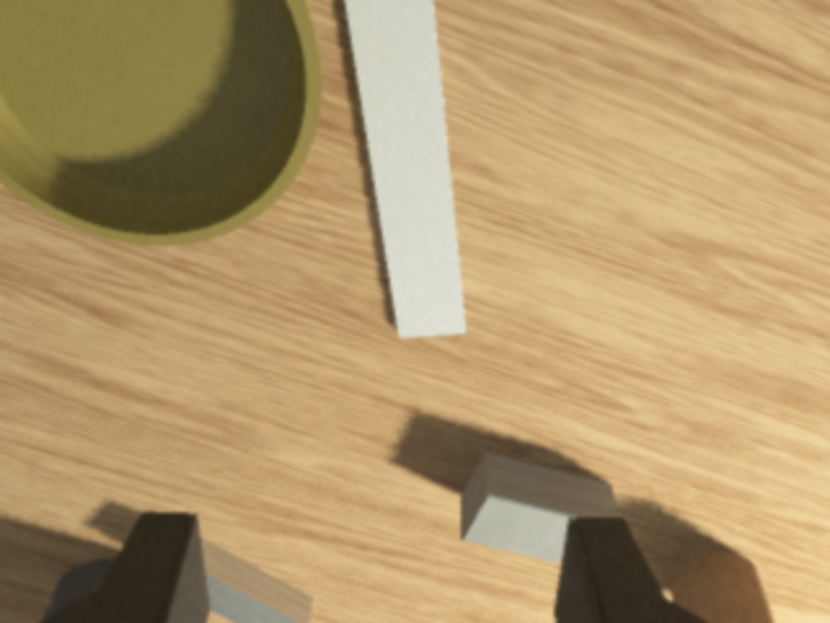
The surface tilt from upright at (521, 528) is 90 degrees.
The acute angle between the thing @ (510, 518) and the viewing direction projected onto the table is 74 degrees.
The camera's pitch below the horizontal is 53 degrees.
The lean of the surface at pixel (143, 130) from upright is 90 degrees.
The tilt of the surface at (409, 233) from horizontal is 0 degrees.
